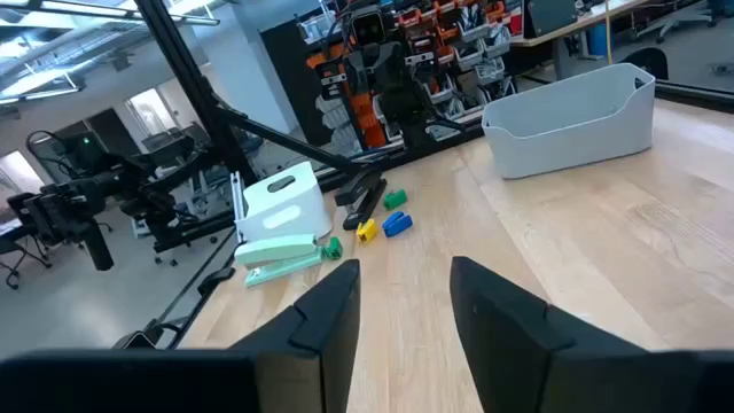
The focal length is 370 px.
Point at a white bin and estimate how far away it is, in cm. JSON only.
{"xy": [594, 103], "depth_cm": 53.6}
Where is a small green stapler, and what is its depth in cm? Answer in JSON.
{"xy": [281, 254], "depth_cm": 50.4}
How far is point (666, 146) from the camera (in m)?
0.435
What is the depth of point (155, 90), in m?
4.271
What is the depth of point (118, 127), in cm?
438.2
